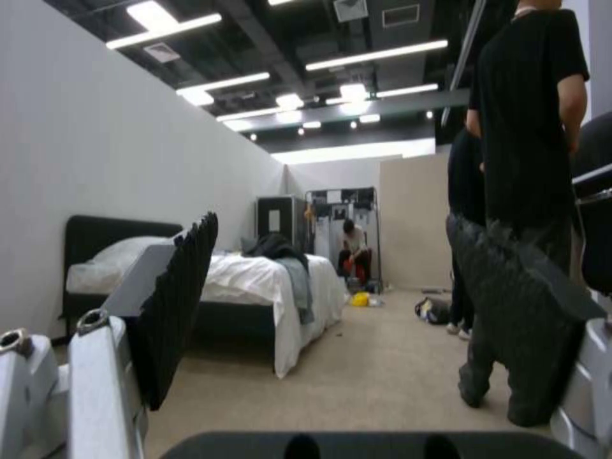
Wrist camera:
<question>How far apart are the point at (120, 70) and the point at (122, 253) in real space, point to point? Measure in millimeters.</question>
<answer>1483 mm</answer>
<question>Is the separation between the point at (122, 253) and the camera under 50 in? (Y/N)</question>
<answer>N</answer>
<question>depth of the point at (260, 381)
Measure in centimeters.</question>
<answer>183.4 cm</answer>
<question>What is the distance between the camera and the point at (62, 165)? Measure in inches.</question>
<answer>98.8 in</answer>
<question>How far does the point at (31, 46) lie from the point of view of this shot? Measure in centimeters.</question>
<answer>235.0 cm</answer>
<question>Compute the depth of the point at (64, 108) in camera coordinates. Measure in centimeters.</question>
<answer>255.1 cm</answer>
